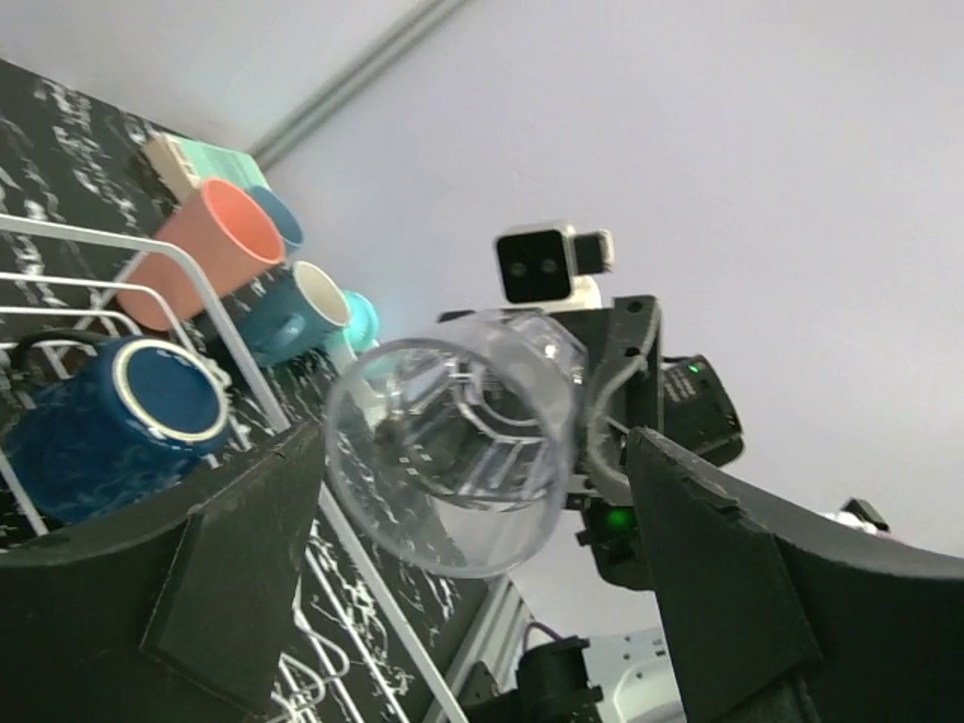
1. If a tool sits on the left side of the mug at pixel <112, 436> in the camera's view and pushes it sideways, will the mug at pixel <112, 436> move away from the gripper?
no
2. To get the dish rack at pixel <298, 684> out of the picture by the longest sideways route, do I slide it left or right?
right
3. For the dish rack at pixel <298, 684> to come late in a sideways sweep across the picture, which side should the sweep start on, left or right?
right
